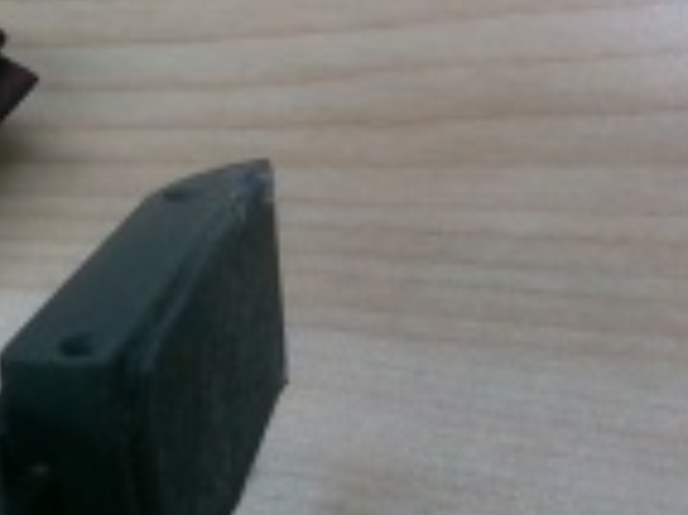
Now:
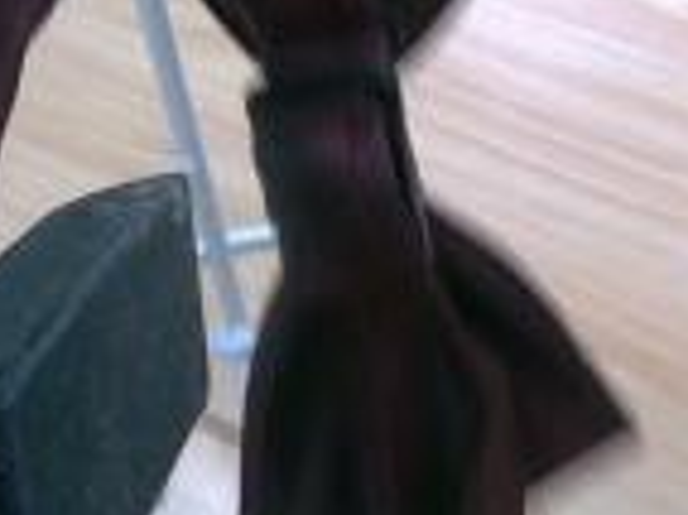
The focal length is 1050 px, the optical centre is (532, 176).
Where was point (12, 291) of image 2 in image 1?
on the gripper
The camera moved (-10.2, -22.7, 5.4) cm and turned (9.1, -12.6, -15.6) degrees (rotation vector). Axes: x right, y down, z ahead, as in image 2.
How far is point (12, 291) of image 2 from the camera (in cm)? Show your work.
Match in image 1: it moves with the camera, so can't triangulate
Estimated depth ≈ 7.3 cm
